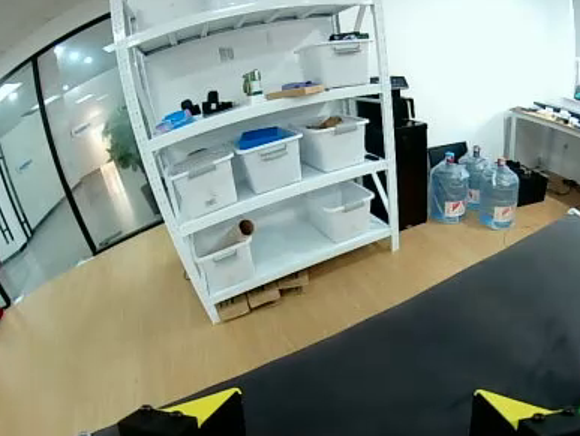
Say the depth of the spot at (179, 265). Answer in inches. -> 85 in.
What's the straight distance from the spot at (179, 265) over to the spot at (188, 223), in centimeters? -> 93 cm.
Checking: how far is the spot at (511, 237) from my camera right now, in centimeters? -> 163 cm.
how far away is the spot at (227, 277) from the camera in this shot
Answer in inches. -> 60 in.
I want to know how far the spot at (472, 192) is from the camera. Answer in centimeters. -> 183 cm.
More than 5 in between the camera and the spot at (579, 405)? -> Yes.
